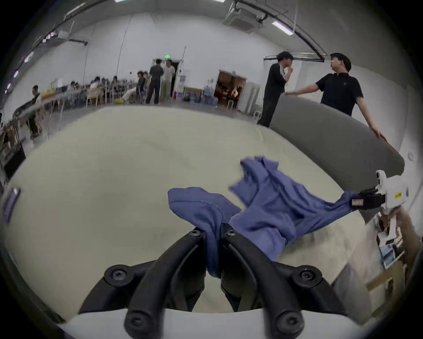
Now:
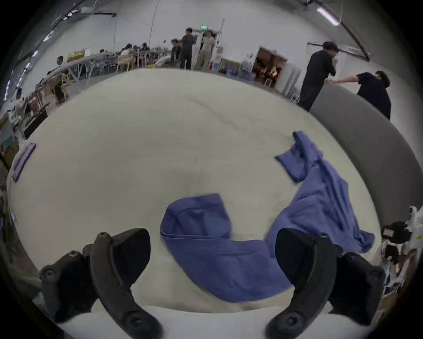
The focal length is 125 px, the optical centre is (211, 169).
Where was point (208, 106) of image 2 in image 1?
[169, 147]
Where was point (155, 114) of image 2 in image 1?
[123, 163]
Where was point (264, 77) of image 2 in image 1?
[226, 99]
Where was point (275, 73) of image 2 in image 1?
[236, 94]
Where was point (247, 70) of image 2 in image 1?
[209, 96]
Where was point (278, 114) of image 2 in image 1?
[235, 140]
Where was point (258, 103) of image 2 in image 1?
[216, 133]
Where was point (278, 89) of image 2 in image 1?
[240, 108]
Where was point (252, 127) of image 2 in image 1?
[208, 162]
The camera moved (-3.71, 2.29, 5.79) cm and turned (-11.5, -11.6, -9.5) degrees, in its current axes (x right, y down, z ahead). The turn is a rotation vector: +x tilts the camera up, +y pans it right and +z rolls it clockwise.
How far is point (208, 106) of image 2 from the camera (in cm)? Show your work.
In image 1: (169, 147)
Lens distortion: too large to triangulate
Estimated depth ≈ 40.0 cm
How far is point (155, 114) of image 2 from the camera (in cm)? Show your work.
In image 1: (123, 163)
Lens distortion: too large to triangulate
Estimated depth ≈ 30.2 cm
